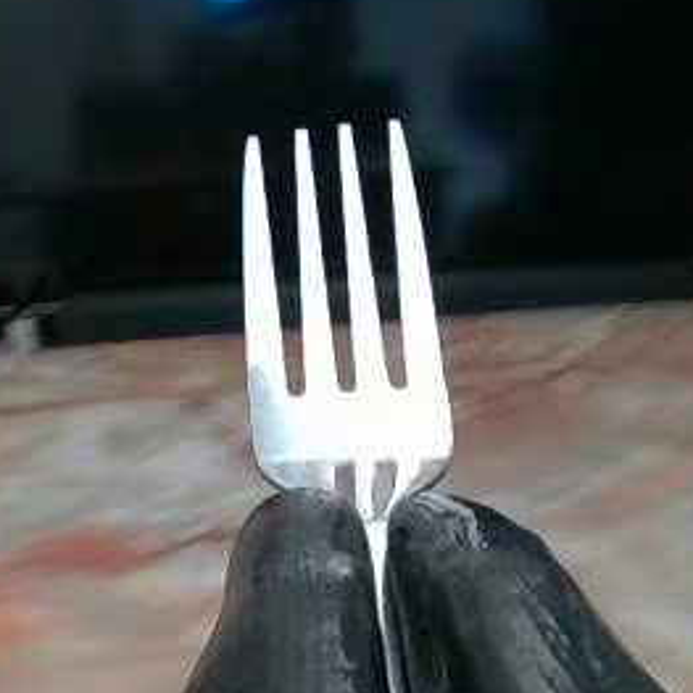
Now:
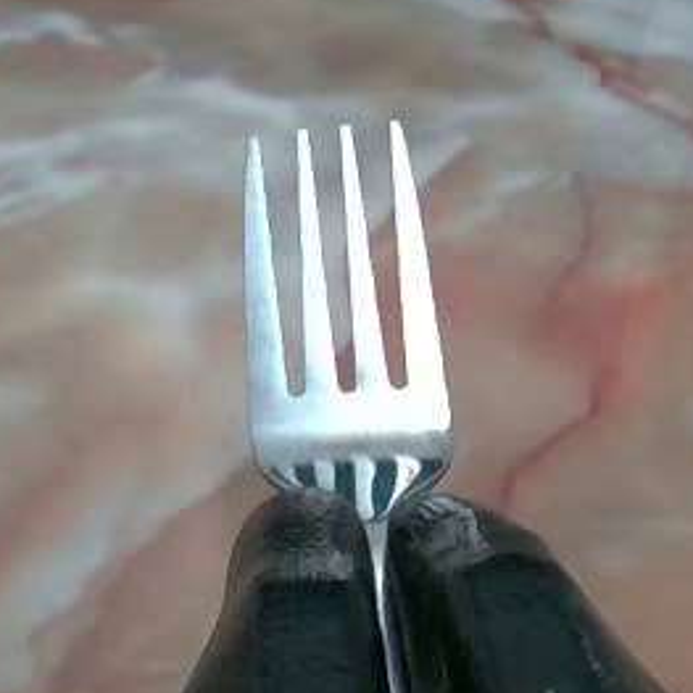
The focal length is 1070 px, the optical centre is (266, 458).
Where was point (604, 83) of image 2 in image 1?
out of view
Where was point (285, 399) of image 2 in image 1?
moved
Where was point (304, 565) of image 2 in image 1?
on the gripper
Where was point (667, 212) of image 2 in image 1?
out of view
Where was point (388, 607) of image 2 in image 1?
on the gripper
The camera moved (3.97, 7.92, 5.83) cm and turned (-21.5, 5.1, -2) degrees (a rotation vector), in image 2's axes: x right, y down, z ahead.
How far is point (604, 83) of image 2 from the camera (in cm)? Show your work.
In image 1: out of view, so can't triangulate
Depth: about 24.1 cm
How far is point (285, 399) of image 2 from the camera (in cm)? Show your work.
In image 1: it moved, so can't triangulate
Depth: about 13.7 cm
